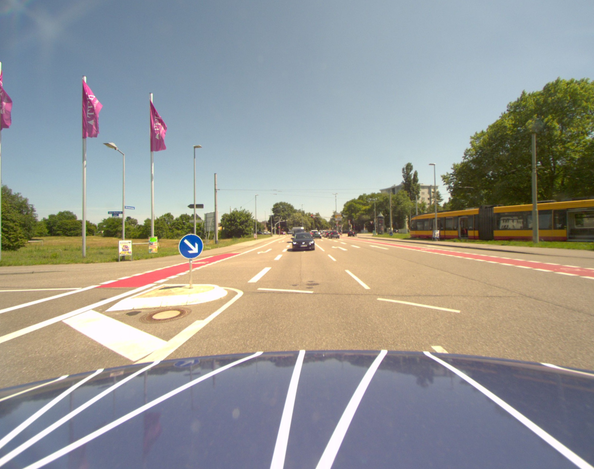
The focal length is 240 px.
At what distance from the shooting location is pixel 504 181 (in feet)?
105

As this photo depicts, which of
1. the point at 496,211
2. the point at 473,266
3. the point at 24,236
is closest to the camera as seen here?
the point at 473,266

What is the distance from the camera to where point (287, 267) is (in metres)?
11.0

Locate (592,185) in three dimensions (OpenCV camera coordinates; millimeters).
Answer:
(30215, -5005, 23916)

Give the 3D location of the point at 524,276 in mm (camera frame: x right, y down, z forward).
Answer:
(7177, 1341, 7491)

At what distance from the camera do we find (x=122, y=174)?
14668 millimetres

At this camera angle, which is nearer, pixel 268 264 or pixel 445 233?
pixel 268 264

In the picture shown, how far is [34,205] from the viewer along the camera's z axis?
46.6 metres

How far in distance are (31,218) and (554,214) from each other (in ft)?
239

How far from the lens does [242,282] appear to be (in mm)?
7977

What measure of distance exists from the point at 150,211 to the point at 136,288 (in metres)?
12.6

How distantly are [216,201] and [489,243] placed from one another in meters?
29.2

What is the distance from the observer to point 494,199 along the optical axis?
112ft

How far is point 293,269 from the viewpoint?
10.4 m

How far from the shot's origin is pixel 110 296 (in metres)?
6.81

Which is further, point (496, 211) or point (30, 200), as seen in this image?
point (30, 200)

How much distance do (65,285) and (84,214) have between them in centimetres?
1034

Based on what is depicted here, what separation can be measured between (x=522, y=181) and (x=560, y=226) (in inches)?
561

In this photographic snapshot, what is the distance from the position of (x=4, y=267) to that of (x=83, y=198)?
5.52 meters

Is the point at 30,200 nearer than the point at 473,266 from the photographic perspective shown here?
No

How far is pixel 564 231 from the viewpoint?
17665 mm

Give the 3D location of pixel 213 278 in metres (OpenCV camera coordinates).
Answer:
(-3.06, 1.60, 8.94)

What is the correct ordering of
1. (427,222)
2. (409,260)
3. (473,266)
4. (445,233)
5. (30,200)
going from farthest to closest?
(30,200) → (427,222) → (445,233) → (409,260) → (473,266)
